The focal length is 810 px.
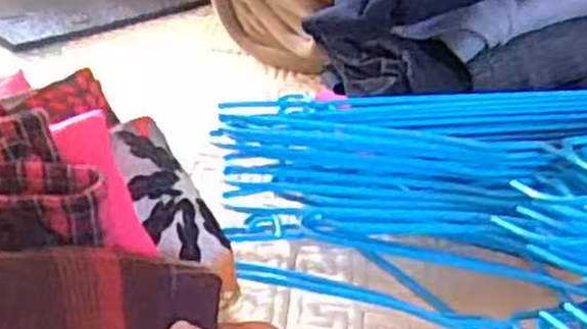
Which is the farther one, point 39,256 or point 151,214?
point 151,214

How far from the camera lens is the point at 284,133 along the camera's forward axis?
1.895 feet

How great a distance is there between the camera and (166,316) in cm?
34.9

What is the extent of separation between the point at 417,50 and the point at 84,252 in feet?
1.146

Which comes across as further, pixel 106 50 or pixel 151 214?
pixel 106 50

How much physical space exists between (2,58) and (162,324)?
0.619 metres

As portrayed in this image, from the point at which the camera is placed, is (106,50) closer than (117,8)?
Yes

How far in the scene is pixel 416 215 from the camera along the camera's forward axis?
51.2cm

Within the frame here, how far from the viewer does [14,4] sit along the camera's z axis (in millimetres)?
1026

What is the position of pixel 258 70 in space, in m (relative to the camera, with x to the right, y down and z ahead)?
(-0.036, -0.100, 0.859)

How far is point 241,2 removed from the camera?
2.815 ft

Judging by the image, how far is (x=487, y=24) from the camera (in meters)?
0.573

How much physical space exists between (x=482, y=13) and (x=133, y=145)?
285 millimetres

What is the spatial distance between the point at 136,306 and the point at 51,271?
0.039 m

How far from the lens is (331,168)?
1.834 feet

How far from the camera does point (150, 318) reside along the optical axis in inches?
13.43

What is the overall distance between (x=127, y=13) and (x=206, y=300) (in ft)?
2.272

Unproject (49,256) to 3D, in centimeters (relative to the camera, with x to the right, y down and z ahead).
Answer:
(-9.0, 3.4, 31.4)

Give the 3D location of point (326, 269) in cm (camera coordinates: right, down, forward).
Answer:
(2.2, 7.0, 54.5)

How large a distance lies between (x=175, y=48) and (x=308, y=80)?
0.166 metres

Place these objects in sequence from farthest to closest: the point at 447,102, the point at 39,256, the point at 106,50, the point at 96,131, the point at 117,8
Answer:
the point at 117,8 > the point at 106,50 > the point at 447,102 > the point at 96,131 > the point at 39,256

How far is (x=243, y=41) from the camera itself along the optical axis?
2.910 feet

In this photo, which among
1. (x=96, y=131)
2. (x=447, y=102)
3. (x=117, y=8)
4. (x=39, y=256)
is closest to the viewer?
(x=39, y=256)
